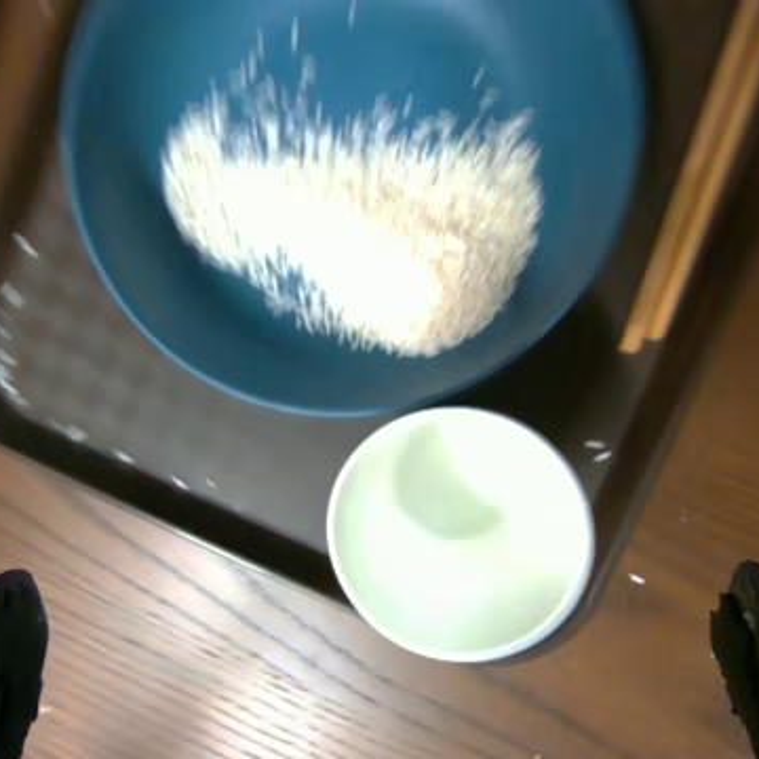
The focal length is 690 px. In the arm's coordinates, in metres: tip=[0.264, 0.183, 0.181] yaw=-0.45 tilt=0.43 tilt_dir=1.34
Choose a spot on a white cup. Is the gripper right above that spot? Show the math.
White cup: at (462, 526)
Where the gripper would land: (415, 461)
Error right in the picture ≈ 0.019 m
Error up in the picture ≈ -0.026 m
Picture right, in the arm's axes = (cos(yaw), sin(yaw)) = (cos(-0.45), sin(-0.45)) = (0.900, -0.435)
Picture up, in the arm's axes = (-sin(yaw), cos(yaw)) = (0.435, 0.900)
Move = error right × picture right + error up × picture up = 0.019 × (0.900, -0.435) + (-0.026) × (0.435, 0.900) = (0.006, -0.032) m
Target = tip + move = (0.264, 0.183) + (0.006, -0.032) = (0.270, 0.151) m
Length of the move = √(0.006² + (-0.032)²) = 0.033 m
Lined up (within 0.02 m)? 0.033 ≥ 0.02, so no
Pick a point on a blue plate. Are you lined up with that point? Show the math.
Blue plate: at (123, 127)
Where the gripper would land: (415, 461)
Error right in the picture ≈ -0.116 m
Error up in the picture ≈ 0.132 m
Picture right, in the arm's axes = (cos(yaw), sin(yaw)) = (cos(-0.45), sin(-0.45)) = (0.900, -0.435)
Picture up, in the arm's axes = (-sin(yaw), cos(yaw)) = (0.435, 0.900)
Move = error right × picture right + error up × picture up = -0.116 × (0.900, -0.435) + 0.132 × (0.435, 0.900) = (-0.047, 0.169) m
Target = tip + move = (0.264, 0.183) + (-0.047, 0.169) = (0.217, 0.352) m
Length of the move = √((-0.047)² + 0.169²) = 0.175 m
Lined up (within 0.02 m)? 0.175 ≥ 0.02, so no
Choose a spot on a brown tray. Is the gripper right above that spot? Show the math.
Brown tray: at (55, 380)
Where the gripper would land: (415, 461)
Error right in the picture ≈ -0.161 m
Error up in the picture ≈ 0.031 m
Picture right, in the arm's axes = (cos(yaw), sin(yaw)) = (cos(-0.45), sin(-0.45)) = (0.900, -0.435)
Picture up, in the arm's axes = (-sin(yaw), cos(yaw)) = (0.435, 0.900)
Move = error right × picture right + error up × picture up = -0.161 × (0.900, -0.435) + 0.031 × (0.435, 0.900) = (-0.131, 0.098) m
Target = tip + move = (0.264, 0.183) + (-0.131, 0.098) = (0.133, 0.281) m
Length of the move = √((-0.131)² + 0.098²) = 0.164 m
Lined up (within 0.02 m)? 0.164 ≥ 0.02, so no
